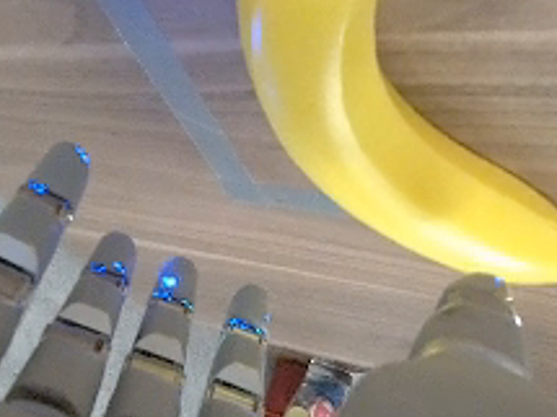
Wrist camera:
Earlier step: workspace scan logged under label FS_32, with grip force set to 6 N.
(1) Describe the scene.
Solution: A grey robotic hand reaches over a wood-grain surface, with blue glints on its fingertips. A large yellow banana lies at the upper right, near a strip of grey-blue tape that bends at a corner. Part of some reddish and multicoloured items shows at the bottom edge.
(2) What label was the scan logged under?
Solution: FS_32
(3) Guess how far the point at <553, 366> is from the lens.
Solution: 34.7cm
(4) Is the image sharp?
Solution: No, it's a bit blurry.
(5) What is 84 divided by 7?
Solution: 84 divided by 7 is 12.
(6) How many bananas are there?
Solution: One
